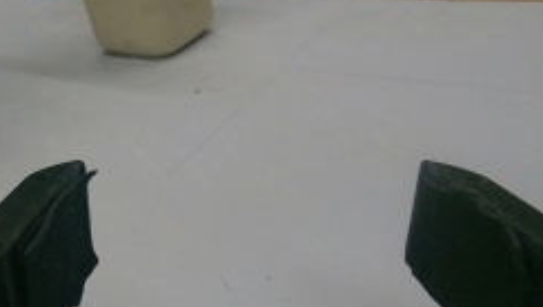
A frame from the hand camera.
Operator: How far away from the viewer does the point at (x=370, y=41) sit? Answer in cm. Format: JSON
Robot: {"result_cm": 36.3}
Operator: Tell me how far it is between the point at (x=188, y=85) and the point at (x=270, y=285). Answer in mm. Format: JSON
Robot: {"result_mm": 182}
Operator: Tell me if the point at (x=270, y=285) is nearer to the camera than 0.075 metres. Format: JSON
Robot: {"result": false}
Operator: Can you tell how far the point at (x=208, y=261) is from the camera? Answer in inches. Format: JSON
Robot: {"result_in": 7.5}
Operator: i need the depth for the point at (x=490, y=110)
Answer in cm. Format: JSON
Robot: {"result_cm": 27.1}
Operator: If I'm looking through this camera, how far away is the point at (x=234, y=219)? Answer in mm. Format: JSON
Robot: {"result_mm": 211}
